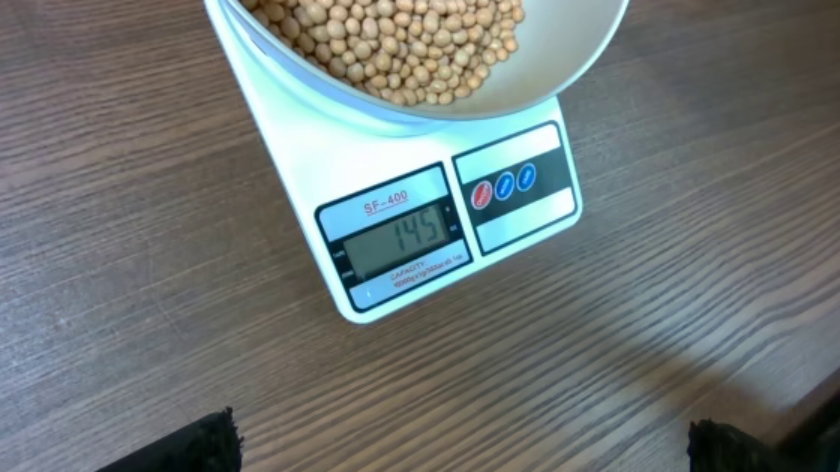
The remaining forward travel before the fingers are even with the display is 14.9 cm.
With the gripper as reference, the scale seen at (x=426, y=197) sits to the left.
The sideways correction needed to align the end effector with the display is 4.3 cm left.
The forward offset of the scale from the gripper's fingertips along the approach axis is 16.4 cm.
